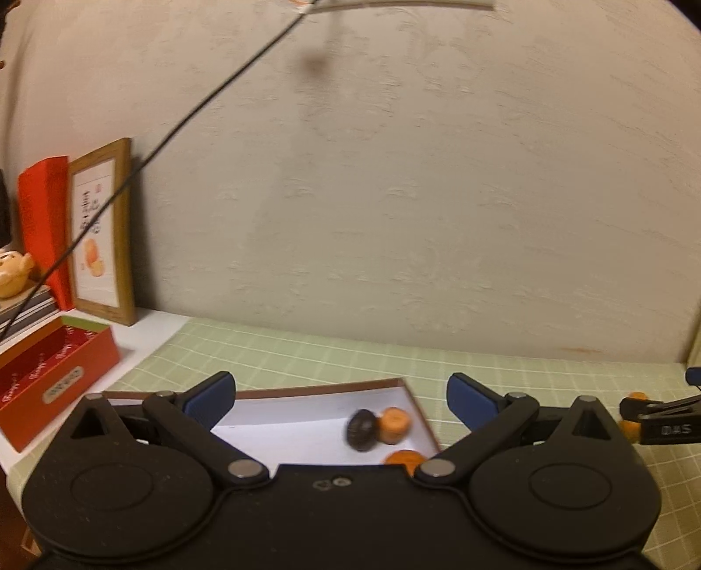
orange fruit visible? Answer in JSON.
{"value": true}
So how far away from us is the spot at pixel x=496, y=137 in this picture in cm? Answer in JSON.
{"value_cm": 34.5}
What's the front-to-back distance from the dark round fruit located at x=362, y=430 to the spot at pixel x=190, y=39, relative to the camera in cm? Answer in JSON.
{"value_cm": 10.5}
